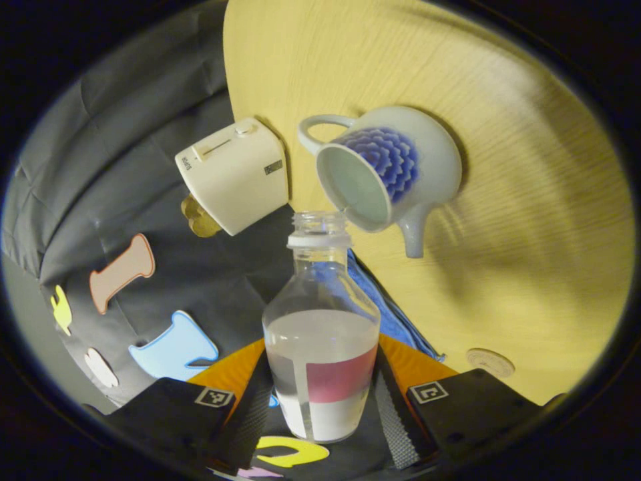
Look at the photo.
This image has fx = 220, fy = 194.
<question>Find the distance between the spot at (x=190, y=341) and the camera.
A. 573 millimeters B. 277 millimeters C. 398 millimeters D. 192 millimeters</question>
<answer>C</answer>
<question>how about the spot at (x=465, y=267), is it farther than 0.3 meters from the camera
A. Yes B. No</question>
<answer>B</answer>
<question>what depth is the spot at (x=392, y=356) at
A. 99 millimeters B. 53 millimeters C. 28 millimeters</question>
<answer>A</answer>
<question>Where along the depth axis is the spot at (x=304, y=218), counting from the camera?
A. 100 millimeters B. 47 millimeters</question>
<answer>A</answer>
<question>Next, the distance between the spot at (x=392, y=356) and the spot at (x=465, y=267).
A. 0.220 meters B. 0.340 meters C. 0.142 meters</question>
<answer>C</answer>
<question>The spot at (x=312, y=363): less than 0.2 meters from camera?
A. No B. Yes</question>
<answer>B</answer>
